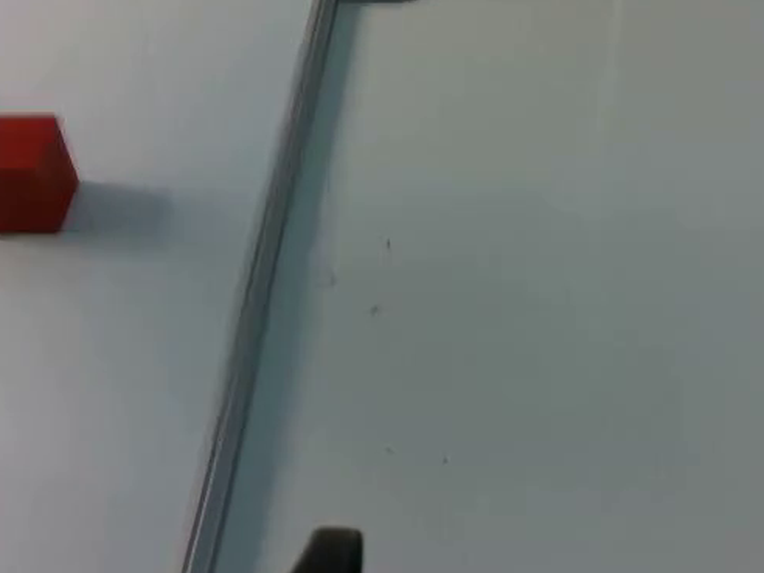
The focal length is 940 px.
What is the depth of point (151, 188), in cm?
57.5
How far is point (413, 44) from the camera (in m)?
0.683
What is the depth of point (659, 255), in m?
0.534
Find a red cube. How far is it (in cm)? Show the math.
Position in the image: (13, 176)
Endpoints: (12, 114), (12, 233)
Span in the image = 233 - 114 = 119 px
True span: about 6.7 cm
Depth = focal length * true span / span in the image = 940 * 6.7 / 119 = 52.9 cm
